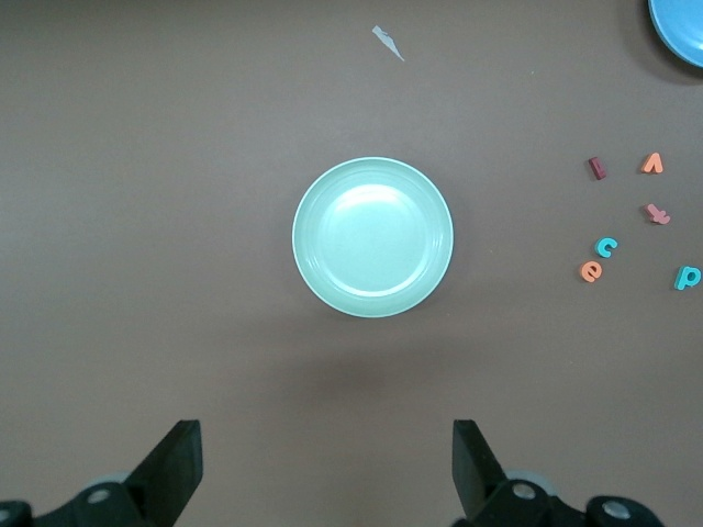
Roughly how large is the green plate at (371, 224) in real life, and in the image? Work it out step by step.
Physical size ≈ 19.6 cm
Edge pixels: (316, 293), (429, 180)
Size in pixels = sqrt((429 - 316)^2 + (293 - 180)^2) = 160 px
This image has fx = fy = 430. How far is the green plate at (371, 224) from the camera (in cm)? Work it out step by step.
Depth = focal length * physical size / size in pixels = 430 * 19.6 / 160 = 52.7 cm
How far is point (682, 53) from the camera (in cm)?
49.7
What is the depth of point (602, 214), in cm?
53.8
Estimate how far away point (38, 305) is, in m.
0.56
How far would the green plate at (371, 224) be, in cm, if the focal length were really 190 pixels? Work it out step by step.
Depth = focal length * physical size / size in pixels = 190 * 19.6 / 160 = 23.3 cm
